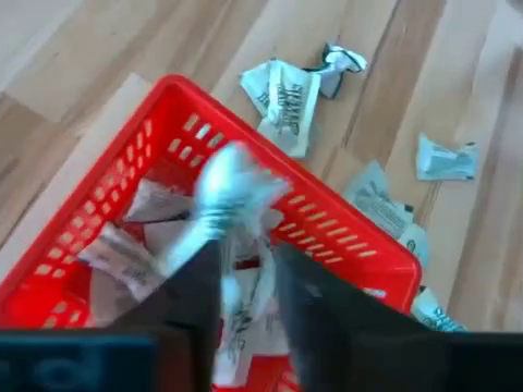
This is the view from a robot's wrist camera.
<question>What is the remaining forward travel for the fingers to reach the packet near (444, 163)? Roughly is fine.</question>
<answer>Estimated 16 cm.</answer>
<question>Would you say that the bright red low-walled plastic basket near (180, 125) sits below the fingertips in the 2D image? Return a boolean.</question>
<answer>False.</answer>
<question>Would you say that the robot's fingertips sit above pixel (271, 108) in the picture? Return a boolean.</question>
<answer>False.</answer>
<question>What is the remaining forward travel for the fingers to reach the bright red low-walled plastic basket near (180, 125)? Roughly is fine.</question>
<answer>Estimated 7 cm.</answer>
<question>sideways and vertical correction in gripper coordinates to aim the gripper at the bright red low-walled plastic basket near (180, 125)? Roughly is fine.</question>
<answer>It's 3 cm left and 3 cm up in the gripper's frame.</answer>
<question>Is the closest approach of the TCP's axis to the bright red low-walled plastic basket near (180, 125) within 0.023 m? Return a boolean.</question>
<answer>False</answer>
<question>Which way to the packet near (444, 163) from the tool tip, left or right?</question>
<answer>Right, I think.</answer>
